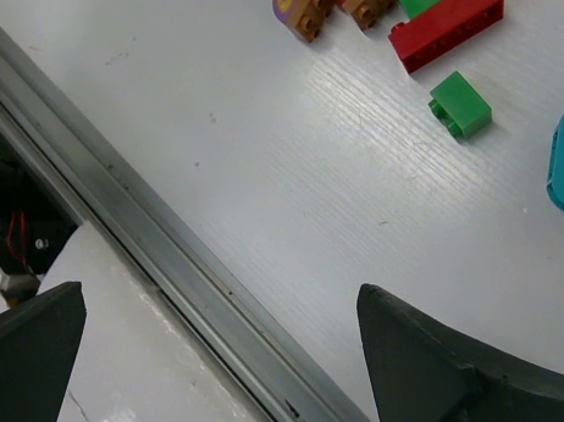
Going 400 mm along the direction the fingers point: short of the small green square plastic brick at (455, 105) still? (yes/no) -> no
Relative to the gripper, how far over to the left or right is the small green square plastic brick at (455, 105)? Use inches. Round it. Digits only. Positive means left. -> -5
